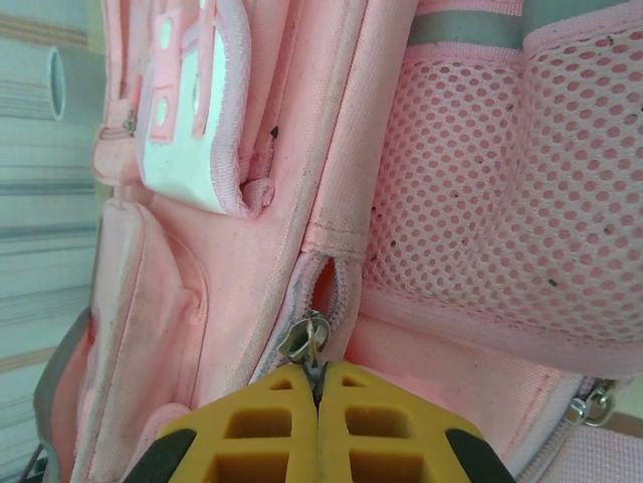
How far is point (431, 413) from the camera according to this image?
68 millimetres

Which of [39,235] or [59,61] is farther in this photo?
[39,235]

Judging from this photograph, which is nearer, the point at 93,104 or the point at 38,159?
the point at 93,104

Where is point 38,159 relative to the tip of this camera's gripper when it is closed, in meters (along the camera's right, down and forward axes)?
(-0.436, -0.159, 0.500)

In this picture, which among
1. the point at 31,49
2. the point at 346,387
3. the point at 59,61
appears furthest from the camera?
the point at 31,49

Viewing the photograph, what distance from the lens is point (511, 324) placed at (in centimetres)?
9.1

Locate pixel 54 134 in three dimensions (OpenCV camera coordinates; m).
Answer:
(-0.414, -0.163, 0.598)

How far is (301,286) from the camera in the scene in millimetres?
98

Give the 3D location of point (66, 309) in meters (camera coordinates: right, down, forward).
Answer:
(-0.443, 0.119, 0.672)

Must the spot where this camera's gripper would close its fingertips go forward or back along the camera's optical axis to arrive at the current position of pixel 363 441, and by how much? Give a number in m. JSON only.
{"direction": "back", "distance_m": 0.033}

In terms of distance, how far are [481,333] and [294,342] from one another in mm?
45

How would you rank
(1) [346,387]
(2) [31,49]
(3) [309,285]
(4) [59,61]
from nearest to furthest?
1. (1) [346,387]
2. (3) [309,285]
3. (4) [59,61]
4. (2) [31,49]

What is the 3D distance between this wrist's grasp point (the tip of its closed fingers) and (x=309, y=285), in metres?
0.025

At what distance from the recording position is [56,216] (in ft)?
2.055

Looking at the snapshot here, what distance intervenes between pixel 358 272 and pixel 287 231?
0.068ft

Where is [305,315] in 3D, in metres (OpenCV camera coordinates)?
(-0.004, 0.019, 0.097)

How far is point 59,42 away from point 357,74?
26.63 inches

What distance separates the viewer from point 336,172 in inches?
3.78

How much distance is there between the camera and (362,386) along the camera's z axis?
0.079 metres

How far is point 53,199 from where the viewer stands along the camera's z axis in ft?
2.027

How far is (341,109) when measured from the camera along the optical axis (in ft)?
0.309

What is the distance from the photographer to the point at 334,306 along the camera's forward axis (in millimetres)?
101

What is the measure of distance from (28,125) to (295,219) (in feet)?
2.181

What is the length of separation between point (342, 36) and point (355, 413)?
0.081 metres

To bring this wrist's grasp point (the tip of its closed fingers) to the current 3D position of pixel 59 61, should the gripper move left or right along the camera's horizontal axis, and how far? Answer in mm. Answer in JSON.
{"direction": "left", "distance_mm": 264}

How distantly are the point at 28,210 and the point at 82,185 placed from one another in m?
0.084
